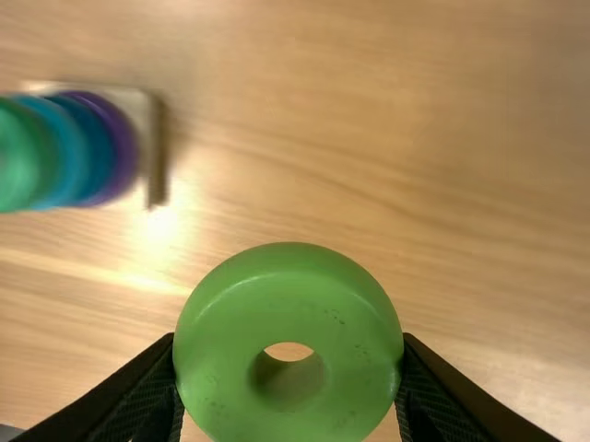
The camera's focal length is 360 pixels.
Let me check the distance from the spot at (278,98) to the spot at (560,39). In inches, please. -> 7.2 inches
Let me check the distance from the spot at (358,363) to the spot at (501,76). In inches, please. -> 9.2 inches
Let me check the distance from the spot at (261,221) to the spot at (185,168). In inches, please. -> 2.7 inches
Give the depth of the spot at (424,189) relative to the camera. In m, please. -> 0.254 metres
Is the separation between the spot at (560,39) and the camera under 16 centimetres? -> No
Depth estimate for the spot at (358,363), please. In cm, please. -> 7.7 centimetres
